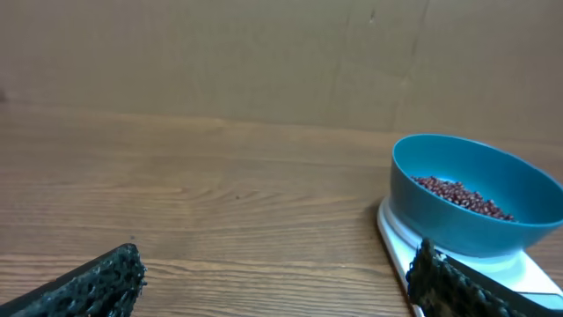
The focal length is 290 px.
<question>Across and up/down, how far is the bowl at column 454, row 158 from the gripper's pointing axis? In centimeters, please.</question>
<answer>22.5 cm right, then 9.2 cm down</answer>
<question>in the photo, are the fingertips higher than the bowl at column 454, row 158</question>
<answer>no</answer>
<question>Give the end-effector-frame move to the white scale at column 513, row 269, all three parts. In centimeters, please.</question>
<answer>23.8 cm right, then 15.8 cm down, then 14.2 cm forward</answer>
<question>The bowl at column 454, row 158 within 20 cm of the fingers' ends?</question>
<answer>no</answer>
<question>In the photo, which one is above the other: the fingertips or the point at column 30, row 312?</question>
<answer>the fingertips</answer>
